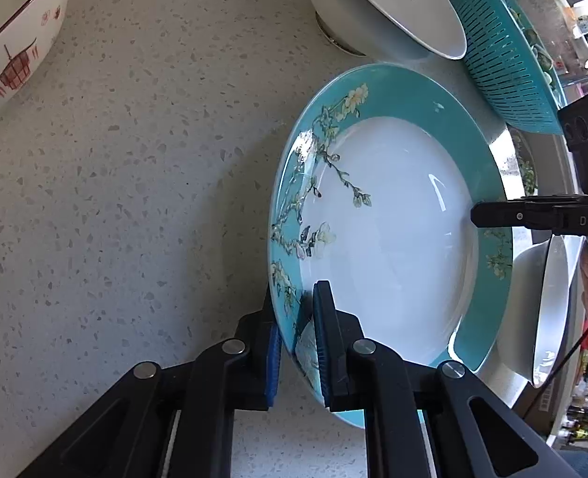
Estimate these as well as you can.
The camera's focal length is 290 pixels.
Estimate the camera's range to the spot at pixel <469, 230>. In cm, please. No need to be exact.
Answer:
17
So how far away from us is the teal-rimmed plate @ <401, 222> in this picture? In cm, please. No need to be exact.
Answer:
14
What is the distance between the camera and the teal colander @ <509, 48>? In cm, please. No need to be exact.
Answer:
16
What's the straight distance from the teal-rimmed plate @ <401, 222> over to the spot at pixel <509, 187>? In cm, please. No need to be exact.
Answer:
21
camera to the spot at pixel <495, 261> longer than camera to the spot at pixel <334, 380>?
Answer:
yes
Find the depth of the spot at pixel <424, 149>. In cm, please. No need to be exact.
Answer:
15
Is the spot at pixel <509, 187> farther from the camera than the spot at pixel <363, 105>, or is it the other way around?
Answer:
spot at pixel <509, 187>
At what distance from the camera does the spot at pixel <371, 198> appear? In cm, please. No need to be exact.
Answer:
13
